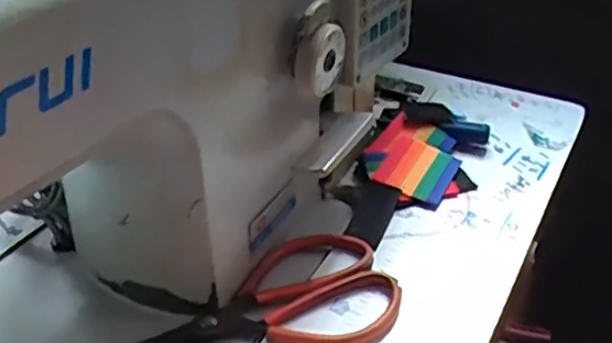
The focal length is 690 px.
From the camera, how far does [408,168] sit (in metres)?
0.50

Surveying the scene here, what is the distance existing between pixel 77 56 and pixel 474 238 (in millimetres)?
293

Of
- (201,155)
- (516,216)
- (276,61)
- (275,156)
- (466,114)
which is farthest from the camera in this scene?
(466,114)

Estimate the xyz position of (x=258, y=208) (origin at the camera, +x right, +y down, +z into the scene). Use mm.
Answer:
(-29, 22, 413)

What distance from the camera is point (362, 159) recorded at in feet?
1.68

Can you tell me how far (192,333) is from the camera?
1.267 feet

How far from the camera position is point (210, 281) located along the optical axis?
38.6 cm

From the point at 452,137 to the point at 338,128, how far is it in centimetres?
12.5

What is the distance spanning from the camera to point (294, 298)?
0.41 meters

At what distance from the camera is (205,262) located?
380mm

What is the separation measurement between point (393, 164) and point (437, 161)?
0.119ft

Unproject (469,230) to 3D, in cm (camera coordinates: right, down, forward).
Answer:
(10.8, 3.9, 45.9)

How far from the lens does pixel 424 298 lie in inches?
17.24

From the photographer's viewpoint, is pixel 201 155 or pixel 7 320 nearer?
pixel 201 155

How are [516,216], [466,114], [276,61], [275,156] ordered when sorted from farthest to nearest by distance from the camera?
[466,114] → [516,216] → [275,156] → [276,61]

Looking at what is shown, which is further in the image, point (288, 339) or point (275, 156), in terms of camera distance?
point (275, 156)

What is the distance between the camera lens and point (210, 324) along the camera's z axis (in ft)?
1.28

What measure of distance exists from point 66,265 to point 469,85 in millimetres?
371

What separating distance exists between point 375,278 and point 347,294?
20 mm

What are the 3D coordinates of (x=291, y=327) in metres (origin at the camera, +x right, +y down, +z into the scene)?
(-0.008, 0.087, 0.388)

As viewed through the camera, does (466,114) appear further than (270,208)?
Yes

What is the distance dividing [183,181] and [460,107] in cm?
32.4

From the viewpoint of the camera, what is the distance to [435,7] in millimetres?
631
